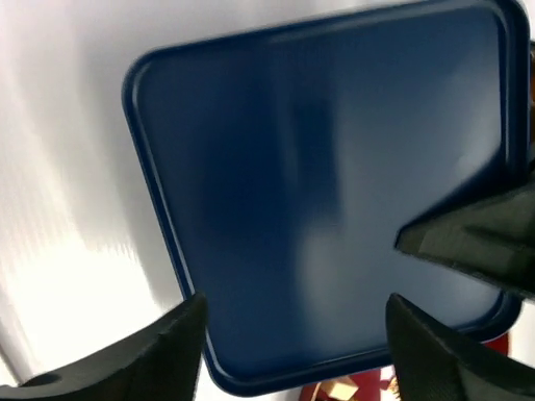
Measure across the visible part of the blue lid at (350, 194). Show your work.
Real size ~ 19.4 cm
Edges: (164, 230), (526, 161)
Apparent size = sqrt((526 - 164)**2 + (230 - 161)**2) = 369 px
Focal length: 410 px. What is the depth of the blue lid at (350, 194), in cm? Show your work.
Distance from the camera = focal length * real size / apparent size = 410 * 19.4 / 369 = 21.6 cm
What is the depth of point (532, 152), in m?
0.22
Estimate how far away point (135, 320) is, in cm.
27.1
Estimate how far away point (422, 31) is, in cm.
19.5
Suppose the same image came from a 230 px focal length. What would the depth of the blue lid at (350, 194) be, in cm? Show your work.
Distance from the camera = focal length * real size / apparent size = 230 * 19.4 / 369 = 12.1 cm
